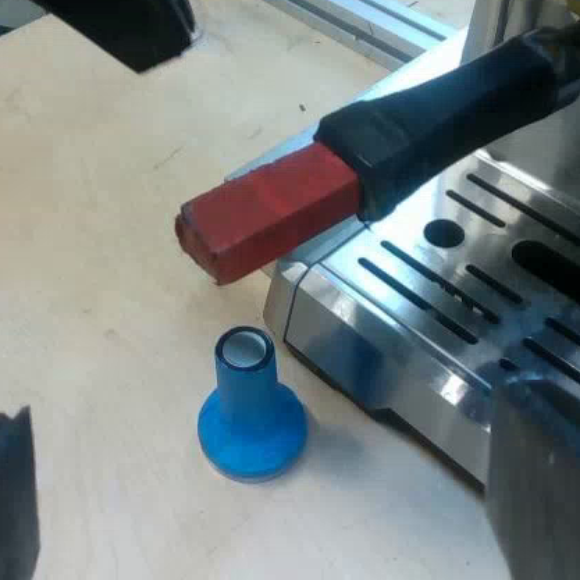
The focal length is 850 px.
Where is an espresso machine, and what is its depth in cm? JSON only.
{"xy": [526, 263], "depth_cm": 38.8}
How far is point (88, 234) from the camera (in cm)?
49.3
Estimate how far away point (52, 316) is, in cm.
45.3
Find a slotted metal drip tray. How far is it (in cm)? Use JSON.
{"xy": [483, 281], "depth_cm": 38.2}
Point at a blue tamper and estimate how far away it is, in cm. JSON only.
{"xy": [251, 423], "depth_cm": 36.8}
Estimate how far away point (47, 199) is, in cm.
51.5
